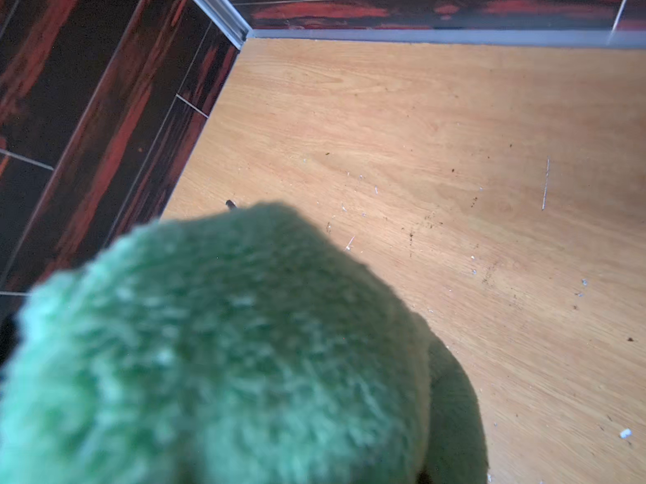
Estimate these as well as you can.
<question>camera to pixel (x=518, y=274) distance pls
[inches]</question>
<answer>9.8 inches, roughly.</answer>
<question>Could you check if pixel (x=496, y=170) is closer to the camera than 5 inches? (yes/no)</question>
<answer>no</answer>
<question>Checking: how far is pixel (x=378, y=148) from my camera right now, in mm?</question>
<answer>Roughly 371 millimeters.</answer>
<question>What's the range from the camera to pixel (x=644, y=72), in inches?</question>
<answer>8.9 inches or so.</answer>
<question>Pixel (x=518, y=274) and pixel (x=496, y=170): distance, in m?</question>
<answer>Just about 0.107 meters.</answer>
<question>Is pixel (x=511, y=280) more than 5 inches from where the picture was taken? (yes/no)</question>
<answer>yes</answer>
